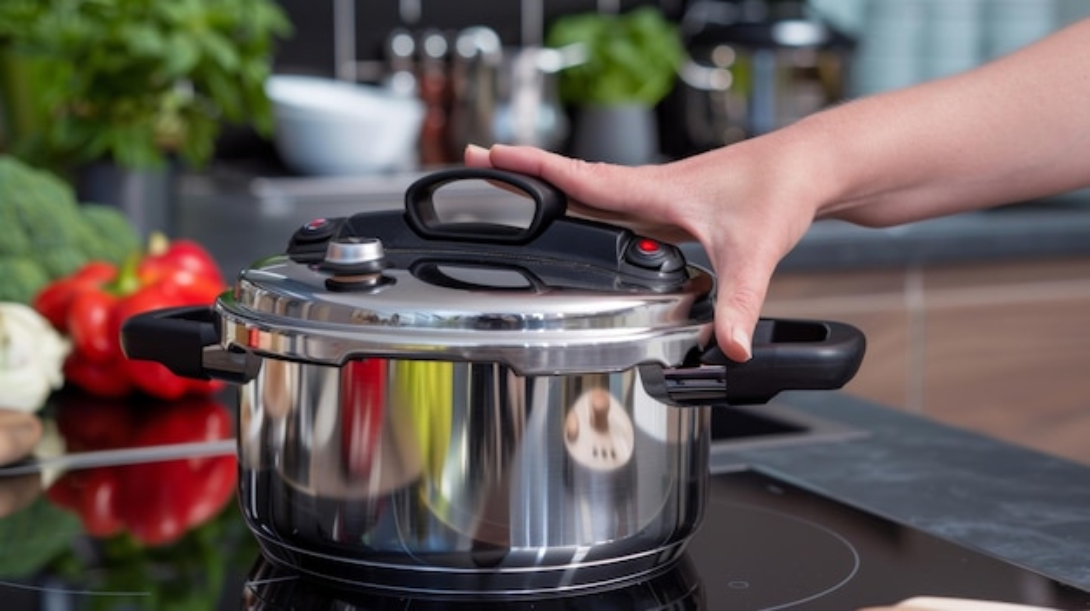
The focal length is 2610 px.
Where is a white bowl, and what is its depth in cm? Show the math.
Pixel: (343, 126)
Edge pixels: (274, 114), (418, 138)
Apparent size = √((418 − 274)² + (138 − 114)²) = 146 px
Real size ≈ 17.4 cm
Distance from the camera = focal length × real size / apparent size = 2610 × 17.4 / 146 = 311.1 cm
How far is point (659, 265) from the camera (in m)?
1.298
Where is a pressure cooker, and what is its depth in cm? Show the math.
Pixel: (477, 394)
Edge pixels: (127, 352), (843, 383)
Apparent size = √((843 − 127)² + (383 − 352)²) = 717 px
Real size ≈ 35.0 cm
Distance from the camera = focal length × real size / apparent size = 2610 × 35.0 / 717 = 127.4 cm
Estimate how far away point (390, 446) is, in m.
1.258
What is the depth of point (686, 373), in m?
1.280
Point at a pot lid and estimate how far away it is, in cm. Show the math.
Pixel: (474, 288)
Edge pixels: (220, 298), (711, 291)
Apparent size = √((711 − 220)² + (298 − 291)²) = 491 px
Real size ≈ 24.0 cm
Distance from the camera = focal length × real size / apparent size = 2610 × 24.0 / 491 = 127.6 cm
